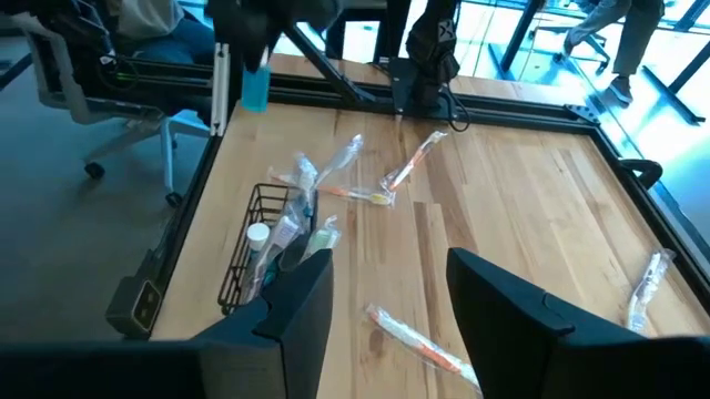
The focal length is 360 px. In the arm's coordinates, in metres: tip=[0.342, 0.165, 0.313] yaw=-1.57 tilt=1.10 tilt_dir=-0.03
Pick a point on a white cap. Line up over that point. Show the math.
White cap: at (257, 232)
Where the gripper would land: below the image
Offset right in the image: about -0.105 m
Offset up in the image: about 0.166 m
Image right, in the arm's axes = (cos(yaw), sin(yaw)) = (cos(-1.57), sin(-1.57)) = (0.001, -1.000)
Image up, in the arm's axes = (-sin(yaw), cos(yaw)) = (1.000, 0.001)
Move = offset right * image right + offset up * image up = -0.105 * (0.001, -1.000) + 0.166 * (1.000, 0.001) = (0.166, 0.105) m
Goal = tip + move = (0.342, 0.165) + (0.166, 0.105) = (0.508, 0.270) m
Distance to move = sqrt(0.166^2 + 0.105^2) = 0.196 m
Lined up already (within 0.02 m)? 0.196 >= 0.02, so no
